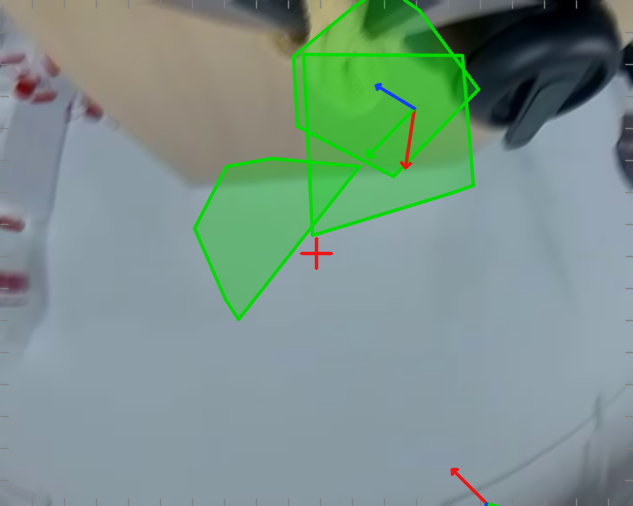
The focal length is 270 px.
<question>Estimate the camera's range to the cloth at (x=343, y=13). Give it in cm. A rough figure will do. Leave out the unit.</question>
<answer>8</answer>
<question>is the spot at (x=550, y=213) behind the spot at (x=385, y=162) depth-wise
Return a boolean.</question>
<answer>True</answer>
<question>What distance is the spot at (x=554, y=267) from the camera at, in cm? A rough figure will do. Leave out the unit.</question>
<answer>112</answer>
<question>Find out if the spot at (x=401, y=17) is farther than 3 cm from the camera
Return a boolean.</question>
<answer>True</answer>
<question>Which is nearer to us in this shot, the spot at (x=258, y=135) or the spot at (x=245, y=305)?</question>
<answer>spot at (x=258, y=135)</answer>
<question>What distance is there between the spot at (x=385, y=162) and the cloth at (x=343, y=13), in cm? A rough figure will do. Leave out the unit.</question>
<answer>91</answer>
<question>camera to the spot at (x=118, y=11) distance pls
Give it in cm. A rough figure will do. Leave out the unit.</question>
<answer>23</answer>
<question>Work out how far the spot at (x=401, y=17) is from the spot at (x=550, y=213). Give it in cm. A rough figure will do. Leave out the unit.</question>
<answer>155</answer>
